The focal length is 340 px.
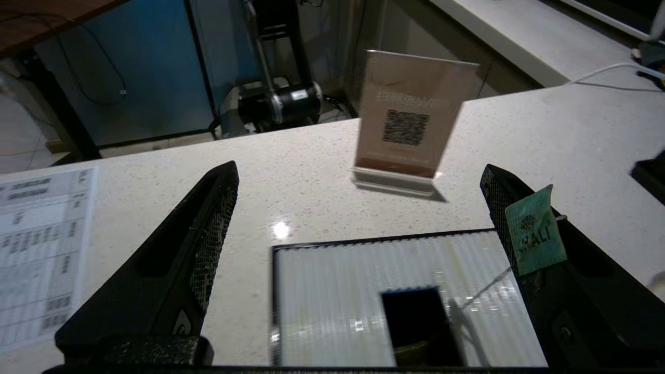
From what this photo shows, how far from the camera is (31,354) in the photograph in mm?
267

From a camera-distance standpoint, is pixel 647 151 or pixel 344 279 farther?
pixel 647 151

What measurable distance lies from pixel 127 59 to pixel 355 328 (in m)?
1.69

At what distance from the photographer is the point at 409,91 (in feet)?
1.11

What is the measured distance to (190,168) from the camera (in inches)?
16.55

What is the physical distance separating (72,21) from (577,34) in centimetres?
117.6

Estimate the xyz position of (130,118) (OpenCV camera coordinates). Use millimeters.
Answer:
(-992, -358, 1639)

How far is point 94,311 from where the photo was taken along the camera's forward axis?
0.07 metres

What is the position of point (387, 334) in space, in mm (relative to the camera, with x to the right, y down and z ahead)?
(24, 63, 151)

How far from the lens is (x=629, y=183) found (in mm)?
440

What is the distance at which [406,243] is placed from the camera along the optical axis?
0.18 metres

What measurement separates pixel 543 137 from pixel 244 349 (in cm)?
48.4

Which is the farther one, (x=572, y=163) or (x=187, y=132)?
(x=187, y=132)

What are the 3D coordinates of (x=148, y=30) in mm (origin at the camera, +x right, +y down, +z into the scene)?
(-768, -671, 1390)

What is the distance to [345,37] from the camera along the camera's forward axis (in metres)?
1.68

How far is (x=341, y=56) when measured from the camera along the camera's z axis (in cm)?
177.1

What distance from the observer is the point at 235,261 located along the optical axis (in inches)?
13.31

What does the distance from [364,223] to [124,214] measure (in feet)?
0.87

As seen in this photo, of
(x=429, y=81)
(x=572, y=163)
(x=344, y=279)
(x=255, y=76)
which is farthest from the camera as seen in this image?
(x=255, y=76)

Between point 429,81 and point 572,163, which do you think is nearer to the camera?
point 429,81

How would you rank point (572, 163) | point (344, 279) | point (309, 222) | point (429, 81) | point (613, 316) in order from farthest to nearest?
point (572, 163), point (309, 222), point (429, 81), point (344, 279), point (613, 316)

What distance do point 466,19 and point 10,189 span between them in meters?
0.93

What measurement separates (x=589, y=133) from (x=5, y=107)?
2.36 metres
